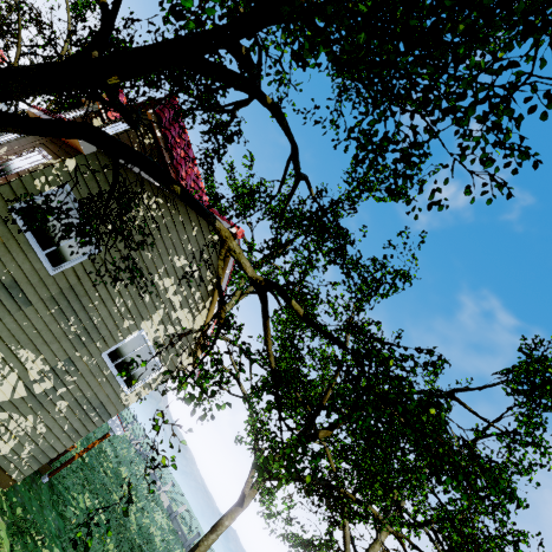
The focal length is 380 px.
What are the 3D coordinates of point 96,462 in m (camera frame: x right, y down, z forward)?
(-11.52, 11.71, 23.89)

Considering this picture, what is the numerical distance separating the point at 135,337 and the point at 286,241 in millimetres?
26572

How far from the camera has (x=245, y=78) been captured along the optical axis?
5.93m

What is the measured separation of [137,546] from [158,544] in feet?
23.5

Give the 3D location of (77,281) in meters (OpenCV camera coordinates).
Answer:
(-5.37, 0.13, 9.72)

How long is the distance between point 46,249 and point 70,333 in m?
2.57

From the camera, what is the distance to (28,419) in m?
10.4

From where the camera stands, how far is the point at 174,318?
12245 millimetres

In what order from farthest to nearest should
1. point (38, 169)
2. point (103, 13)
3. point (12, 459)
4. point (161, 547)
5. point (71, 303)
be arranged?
point (161, 547), point (12, 459), point (71, 303), point (38, 169), point (103, 13)

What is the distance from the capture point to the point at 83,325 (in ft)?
33.9

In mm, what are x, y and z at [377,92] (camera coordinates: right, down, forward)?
(1340, -2499, 5087)

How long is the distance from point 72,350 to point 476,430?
59.9ft

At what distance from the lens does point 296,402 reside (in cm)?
2746

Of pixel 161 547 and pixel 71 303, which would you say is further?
pixel 161 547

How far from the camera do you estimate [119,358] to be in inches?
457

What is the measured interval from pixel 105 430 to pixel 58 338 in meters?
28.0

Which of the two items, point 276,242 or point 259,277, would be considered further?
point 276,242

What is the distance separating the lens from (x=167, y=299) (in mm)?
11773

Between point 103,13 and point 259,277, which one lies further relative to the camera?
point 103,13

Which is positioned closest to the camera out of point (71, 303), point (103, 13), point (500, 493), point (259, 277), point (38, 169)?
point (259, 277)

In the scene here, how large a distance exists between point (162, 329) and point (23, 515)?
265 inches

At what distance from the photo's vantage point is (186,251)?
11479 millimetres

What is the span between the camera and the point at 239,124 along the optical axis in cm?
1274
